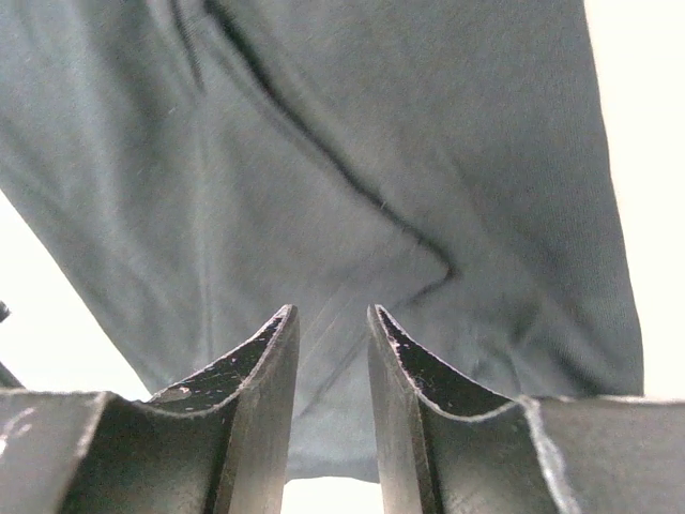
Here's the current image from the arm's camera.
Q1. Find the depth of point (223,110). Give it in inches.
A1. 6.1in.

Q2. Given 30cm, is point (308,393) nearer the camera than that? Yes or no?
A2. Yes.

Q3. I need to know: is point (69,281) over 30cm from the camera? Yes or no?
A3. No.

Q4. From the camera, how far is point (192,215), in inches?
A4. 7.2in.

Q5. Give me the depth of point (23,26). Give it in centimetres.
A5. 15.8cm.

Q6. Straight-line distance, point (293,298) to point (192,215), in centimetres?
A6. 5.7cm.

